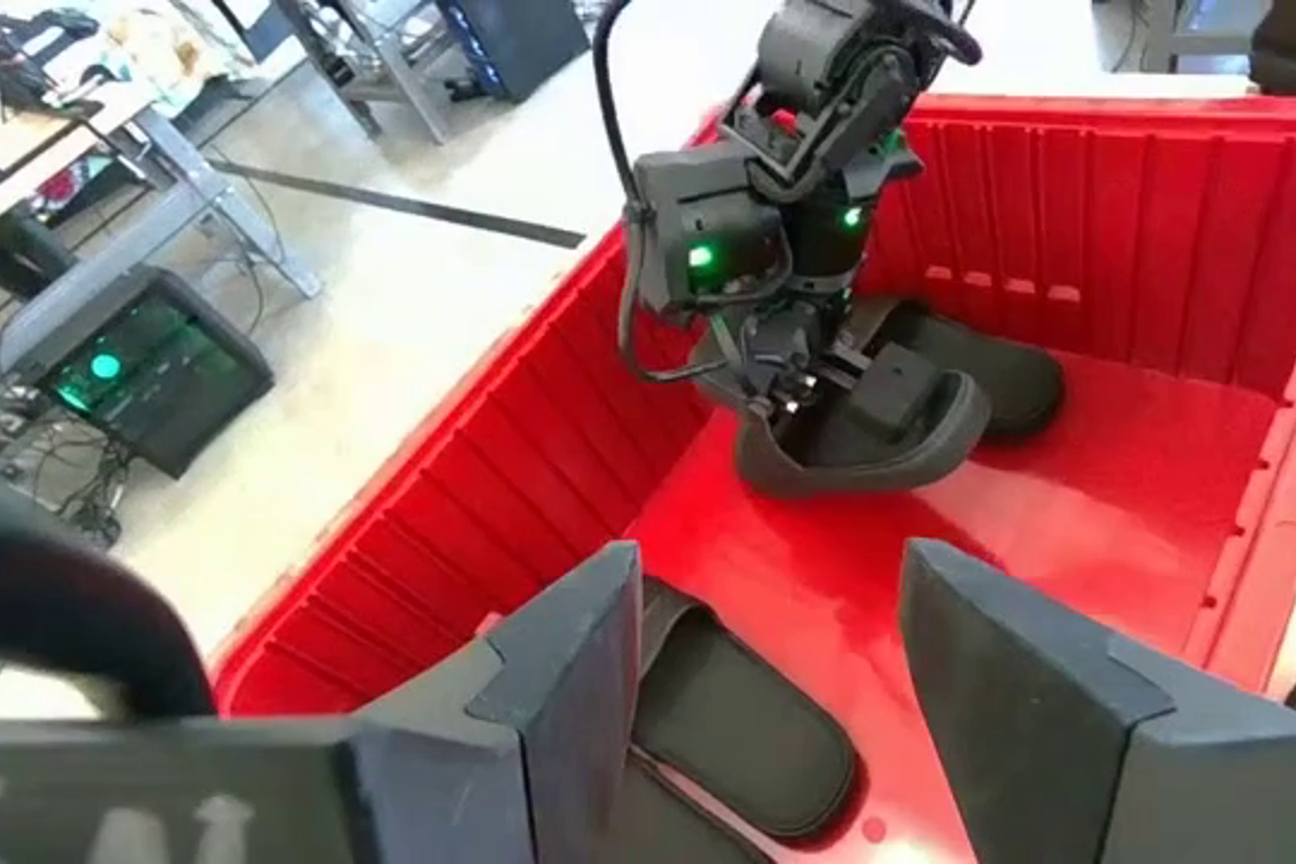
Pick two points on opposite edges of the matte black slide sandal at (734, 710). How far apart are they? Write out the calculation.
Actual span ≈ 8.2 cm
Edges: (691, 775), (766, 664)
Apparent span = sqrt((766 - 691)^2 + (775 - 664)^2) = 134 px
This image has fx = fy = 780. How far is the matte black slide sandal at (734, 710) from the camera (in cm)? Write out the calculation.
Distance from the camera = focal length * actual span / apparent span = 780 * 8.2 / 134 = 47.7 cm
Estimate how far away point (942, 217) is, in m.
0.559
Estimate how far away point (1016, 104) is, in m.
0.473
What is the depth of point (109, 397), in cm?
237.6
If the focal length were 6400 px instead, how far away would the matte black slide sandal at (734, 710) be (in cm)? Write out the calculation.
Distance from the camera = focal length * actual span / apparent span = 6400 * 8.2 / 134 = 391.6 cm
